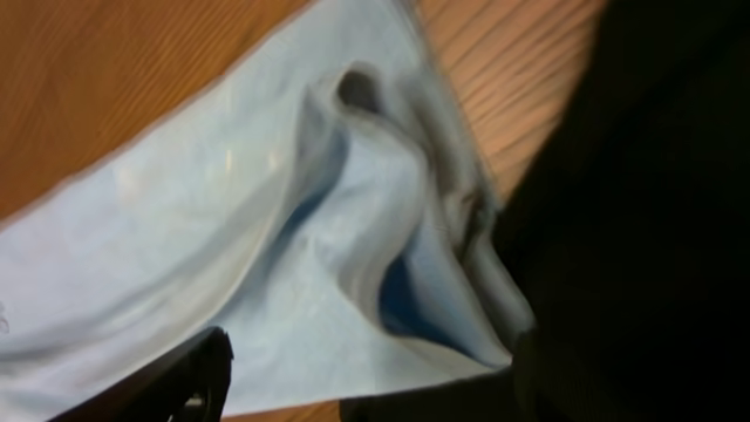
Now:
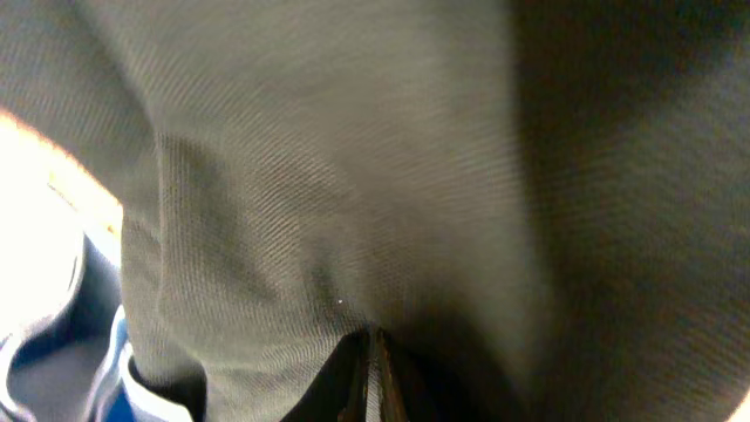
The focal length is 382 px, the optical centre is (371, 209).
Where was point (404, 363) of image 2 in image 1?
on the gripper
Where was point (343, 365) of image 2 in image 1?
on the gripper
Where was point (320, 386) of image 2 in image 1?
on the gripper
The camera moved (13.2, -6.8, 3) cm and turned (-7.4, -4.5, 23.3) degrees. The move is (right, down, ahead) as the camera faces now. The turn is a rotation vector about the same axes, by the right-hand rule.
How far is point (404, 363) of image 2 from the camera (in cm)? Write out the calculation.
In image 1: it moves with the camera, so can't triangulate
Depth: about 7.2 cm
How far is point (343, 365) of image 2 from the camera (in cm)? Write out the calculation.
In image 1: it moves with the camera, so can't triangulate
Depth: about 7.2 cm
